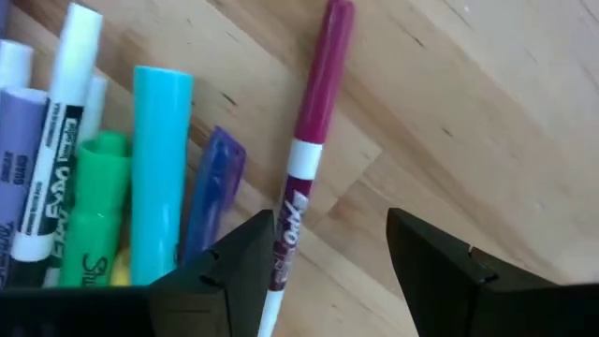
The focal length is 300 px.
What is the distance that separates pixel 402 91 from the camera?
0.113 meters

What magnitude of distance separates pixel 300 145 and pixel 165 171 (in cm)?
4.7

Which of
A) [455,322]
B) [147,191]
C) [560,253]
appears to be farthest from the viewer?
[560,253]

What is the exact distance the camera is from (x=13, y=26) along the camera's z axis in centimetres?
11.2

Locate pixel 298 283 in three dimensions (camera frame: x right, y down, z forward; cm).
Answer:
(-0.3, 5.0, 13.4)

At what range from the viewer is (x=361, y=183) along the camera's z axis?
122 millimetres

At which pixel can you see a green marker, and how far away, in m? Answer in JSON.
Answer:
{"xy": [98, 206], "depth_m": 0.107}

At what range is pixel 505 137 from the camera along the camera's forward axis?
0.115 metres

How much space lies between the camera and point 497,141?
0.380ft

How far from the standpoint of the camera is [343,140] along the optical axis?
0.118 m

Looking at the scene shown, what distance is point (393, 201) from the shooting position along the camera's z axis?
0.123 meters

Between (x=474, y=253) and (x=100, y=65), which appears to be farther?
(x=100, y=65)

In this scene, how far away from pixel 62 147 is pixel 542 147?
0.570 feet

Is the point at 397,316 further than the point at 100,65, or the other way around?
the point at 397,316

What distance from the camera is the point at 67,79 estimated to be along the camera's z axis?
0.098m

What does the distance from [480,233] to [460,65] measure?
0.068 m

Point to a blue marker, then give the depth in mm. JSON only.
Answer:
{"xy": [211, 191], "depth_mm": 111}

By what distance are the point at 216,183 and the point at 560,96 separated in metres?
0.130

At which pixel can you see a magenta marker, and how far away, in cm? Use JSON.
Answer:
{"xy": [314, 122], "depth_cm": 10.7}

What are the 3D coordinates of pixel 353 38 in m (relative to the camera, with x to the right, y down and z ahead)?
(0.018, -0.047, 0.109)

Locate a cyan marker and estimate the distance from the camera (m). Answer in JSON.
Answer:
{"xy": [160, 160], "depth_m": 0.102}
